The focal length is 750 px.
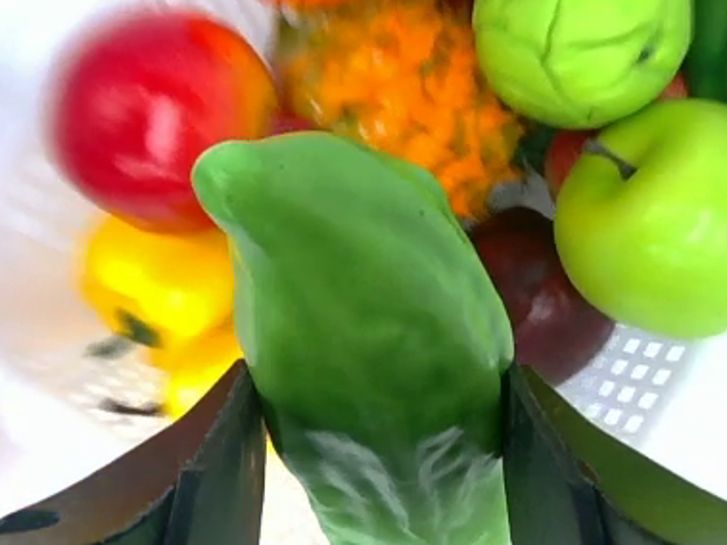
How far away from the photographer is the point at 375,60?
0.265m

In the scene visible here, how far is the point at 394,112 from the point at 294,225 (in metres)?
0.163

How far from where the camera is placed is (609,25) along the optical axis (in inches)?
8.74

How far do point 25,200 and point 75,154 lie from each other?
5.9 centimetres

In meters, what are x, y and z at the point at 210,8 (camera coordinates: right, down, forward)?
(-0.076, -0.132, 0.380)

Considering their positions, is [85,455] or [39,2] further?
[39,2]

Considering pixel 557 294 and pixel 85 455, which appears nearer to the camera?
pixel 85 455

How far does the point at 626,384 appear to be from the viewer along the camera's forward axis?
29.3cm

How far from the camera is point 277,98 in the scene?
0.875 ft

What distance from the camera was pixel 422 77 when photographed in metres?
0.267

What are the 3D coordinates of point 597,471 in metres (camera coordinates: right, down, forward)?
(0.028, 0.024, 0.088)

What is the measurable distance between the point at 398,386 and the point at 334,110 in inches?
6.31

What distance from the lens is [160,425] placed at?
10.99 inches

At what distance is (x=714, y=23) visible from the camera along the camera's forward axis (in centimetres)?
27.4

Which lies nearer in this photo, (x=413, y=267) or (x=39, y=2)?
(x=413, y=267)

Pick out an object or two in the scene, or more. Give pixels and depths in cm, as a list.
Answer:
- tray (645,379): 28.6 cm

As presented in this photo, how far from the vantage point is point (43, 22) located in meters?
0.376

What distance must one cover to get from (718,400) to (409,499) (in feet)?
0.940
